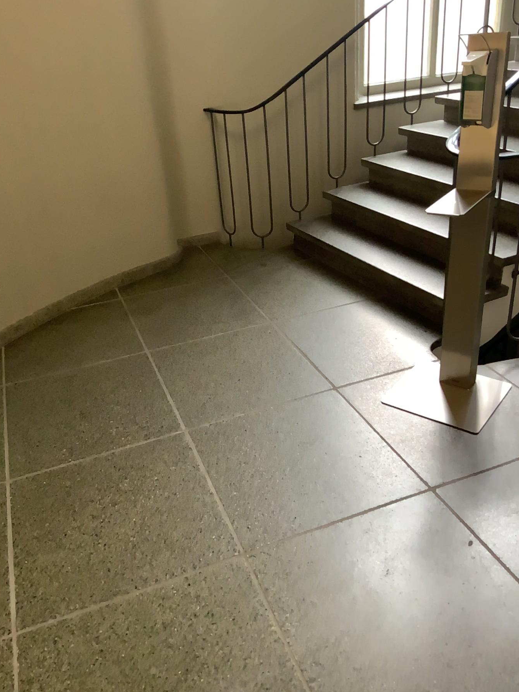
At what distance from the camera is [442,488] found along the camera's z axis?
2.09 m

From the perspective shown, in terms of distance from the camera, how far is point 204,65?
154 inches

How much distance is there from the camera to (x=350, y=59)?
4351 millimetres

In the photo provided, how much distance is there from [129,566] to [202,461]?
52 cm

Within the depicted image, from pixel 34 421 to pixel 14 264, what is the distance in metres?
1.02

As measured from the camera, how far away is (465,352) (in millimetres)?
2585

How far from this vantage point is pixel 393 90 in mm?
4350

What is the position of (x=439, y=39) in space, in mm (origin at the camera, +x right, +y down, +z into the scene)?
(1223, -2082, 4130)

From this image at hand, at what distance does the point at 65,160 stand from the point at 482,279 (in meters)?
2.26

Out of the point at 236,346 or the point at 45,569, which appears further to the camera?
the point at 236,346

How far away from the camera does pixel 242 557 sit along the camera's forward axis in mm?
1884

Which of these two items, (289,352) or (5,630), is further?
(289,352)

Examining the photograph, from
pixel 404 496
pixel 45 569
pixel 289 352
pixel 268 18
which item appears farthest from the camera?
pixel 268 18

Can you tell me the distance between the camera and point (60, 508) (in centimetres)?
212

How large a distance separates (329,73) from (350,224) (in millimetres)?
1058

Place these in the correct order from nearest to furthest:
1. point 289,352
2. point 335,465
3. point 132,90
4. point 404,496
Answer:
1. point 404,496
2. point 335,465
3. point 289,352
4. point 132,90

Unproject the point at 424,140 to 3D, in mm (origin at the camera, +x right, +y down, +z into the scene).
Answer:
(1128, -1398, 4160)

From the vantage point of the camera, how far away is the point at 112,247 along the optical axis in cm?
374

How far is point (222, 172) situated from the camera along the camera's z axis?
4.27 m

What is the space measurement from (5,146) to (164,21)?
1384 mm

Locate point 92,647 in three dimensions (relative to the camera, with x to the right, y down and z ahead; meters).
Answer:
(-0.44, 0.80, 1.65)

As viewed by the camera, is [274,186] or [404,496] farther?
[274,186]

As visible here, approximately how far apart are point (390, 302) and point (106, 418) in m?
1.68
